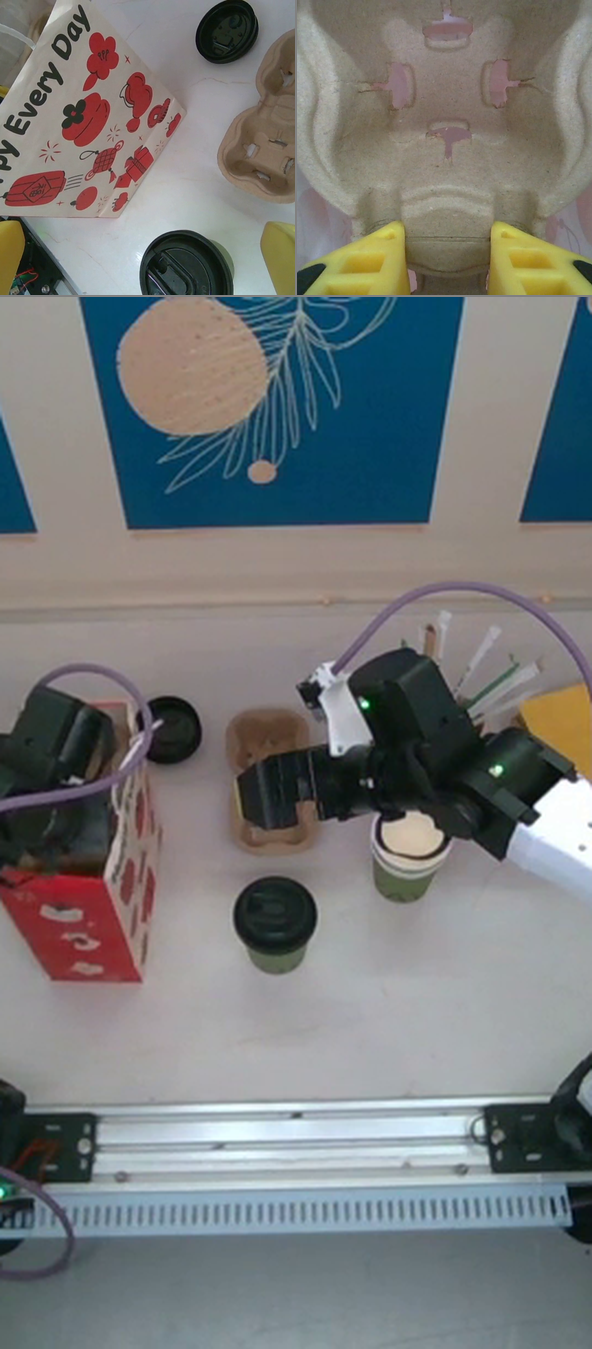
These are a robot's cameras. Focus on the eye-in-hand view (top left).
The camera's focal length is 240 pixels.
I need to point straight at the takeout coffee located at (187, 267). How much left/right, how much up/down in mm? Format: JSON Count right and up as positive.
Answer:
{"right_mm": 41, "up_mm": -120}
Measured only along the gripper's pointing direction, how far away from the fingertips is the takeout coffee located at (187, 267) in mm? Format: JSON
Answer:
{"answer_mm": 74}
